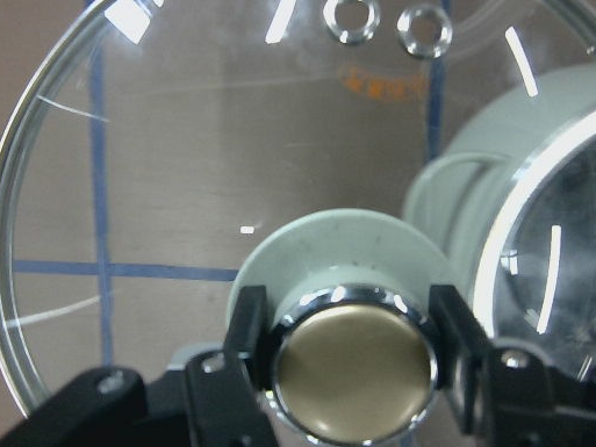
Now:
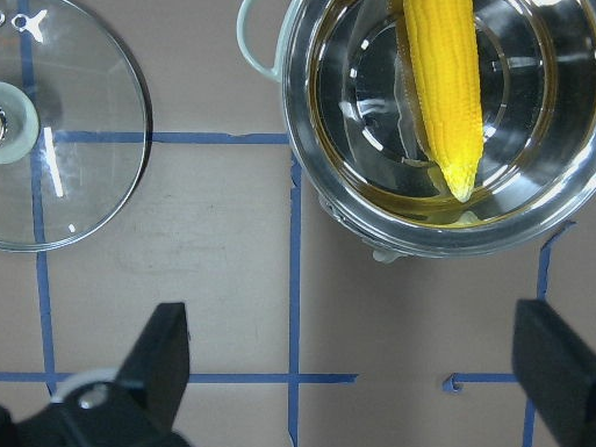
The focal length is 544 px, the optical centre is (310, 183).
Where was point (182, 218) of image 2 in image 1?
hidden
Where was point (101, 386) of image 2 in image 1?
on the gripper
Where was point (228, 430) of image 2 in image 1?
out of view
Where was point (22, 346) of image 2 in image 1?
out of view
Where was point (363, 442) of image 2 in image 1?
out of view
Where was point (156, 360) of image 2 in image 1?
on the gripper
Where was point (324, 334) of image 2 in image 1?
out of view
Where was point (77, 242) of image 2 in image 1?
hidden
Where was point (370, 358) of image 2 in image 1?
out of view
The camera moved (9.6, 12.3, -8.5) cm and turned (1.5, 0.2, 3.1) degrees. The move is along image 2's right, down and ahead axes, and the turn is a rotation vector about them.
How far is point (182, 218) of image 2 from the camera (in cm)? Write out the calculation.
In image 1: hidden, so can't triangulate
Depth by eye: about 50.8 cm
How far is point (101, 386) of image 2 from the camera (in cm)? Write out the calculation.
In image 1: it moves with the camera, so can't triangulate
Depth by eye: about 10.4 cm
